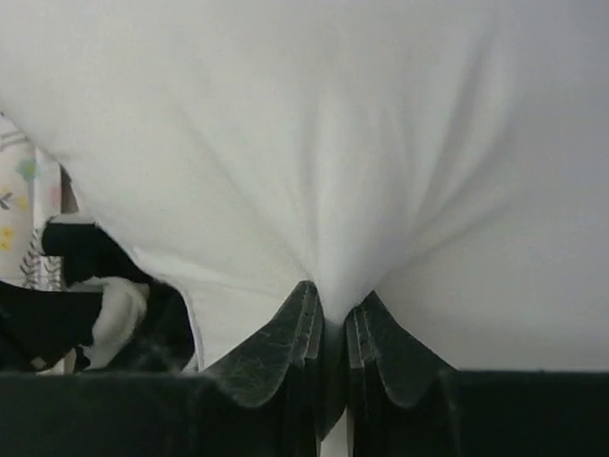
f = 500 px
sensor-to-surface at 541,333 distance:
20 centimeters
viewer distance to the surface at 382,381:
7 centimeters
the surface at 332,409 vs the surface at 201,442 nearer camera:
the surface at 201,442
